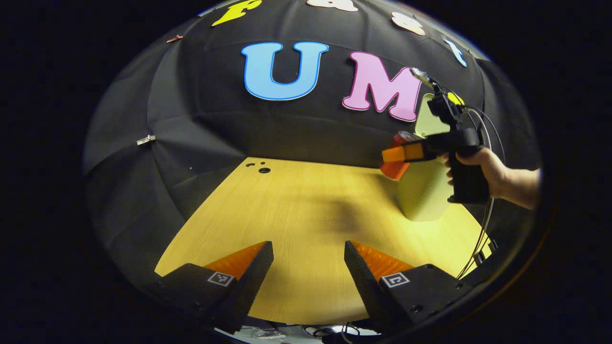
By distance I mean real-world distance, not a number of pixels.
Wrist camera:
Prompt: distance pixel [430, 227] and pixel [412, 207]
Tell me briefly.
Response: Just about 14.9 cm.

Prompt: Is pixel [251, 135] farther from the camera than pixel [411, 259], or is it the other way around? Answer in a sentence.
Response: Pixel [251, 135], it's more distant.

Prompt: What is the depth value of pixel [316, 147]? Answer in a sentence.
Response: It's roughly 68.5 cm from the lens.

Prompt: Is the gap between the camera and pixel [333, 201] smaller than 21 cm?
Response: nope

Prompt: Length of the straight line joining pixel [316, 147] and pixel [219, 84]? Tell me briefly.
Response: approx 55.3 cm

